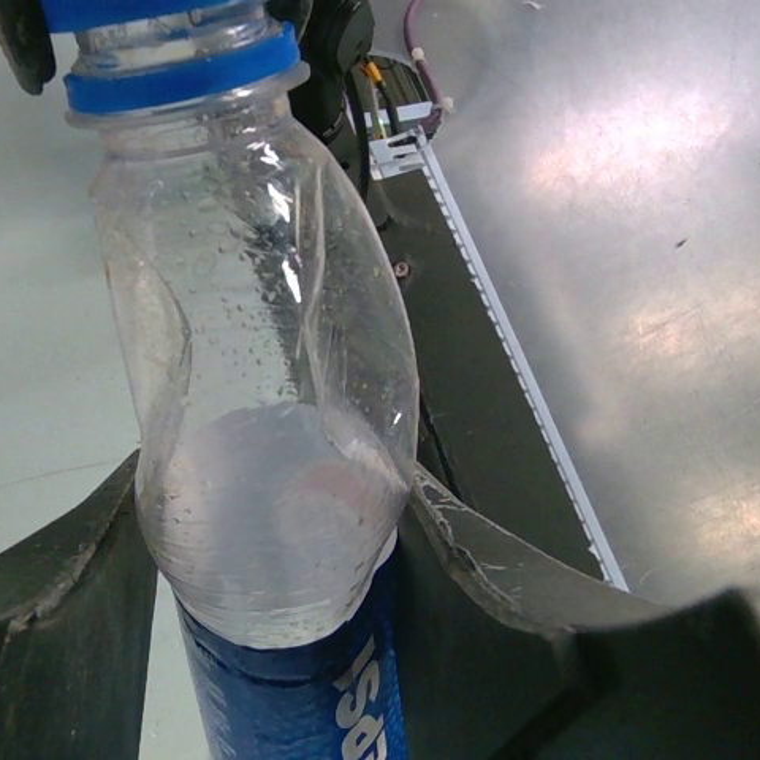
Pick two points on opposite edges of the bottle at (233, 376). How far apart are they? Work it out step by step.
Real size ≈ 4.4 cm
Edge pixels: (133, 395), (412, 345)
Size in the image = √((412 − 133)² + (395 − 345)²) = 283 px
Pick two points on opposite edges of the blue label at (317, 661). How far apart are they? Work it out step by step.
Real size ≈ 3.5 cm
Edge pixels: (192, 670), (394, 657)
Size in the image = √((394 − 192)² + (670 − 657)²) = 202 px
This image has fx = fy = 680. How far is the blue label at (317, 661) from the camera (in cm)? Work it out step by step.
Distance = focal length × real size ÷ size in the image = 680 × 3.5 ÷ 202 = 11.8 cm
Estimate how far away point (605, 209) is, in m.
0.442
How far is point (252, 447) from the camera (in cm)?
9.2
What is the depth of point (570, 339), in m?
0.405
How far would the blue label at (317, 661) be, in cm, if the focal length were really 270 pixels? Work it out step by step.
Distance = focal length × real size ÷ size in the image = 270 × 3.5 ÷ 202 = 4.7 cm
